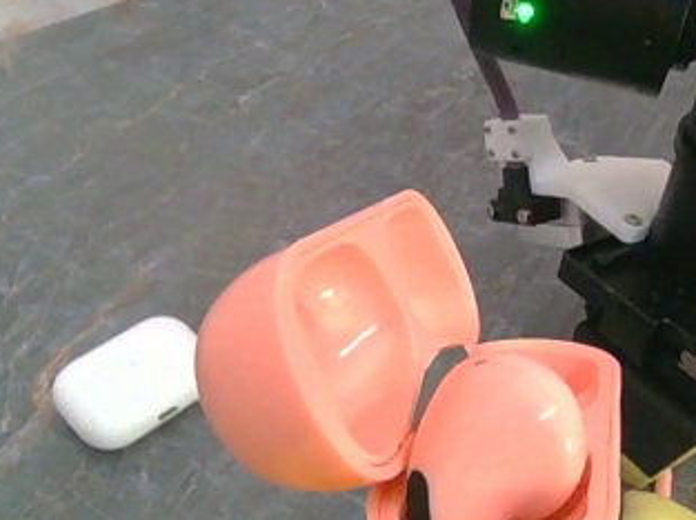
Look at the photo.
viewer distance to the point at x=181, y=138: 50 centimetres.
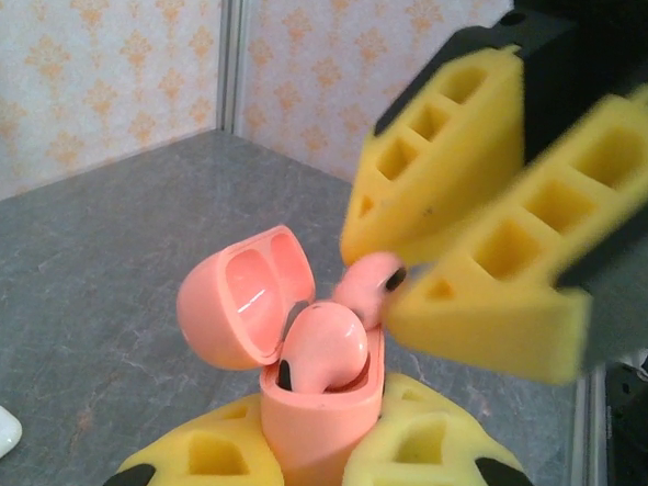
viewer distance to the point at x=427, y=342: 10 centimetres.
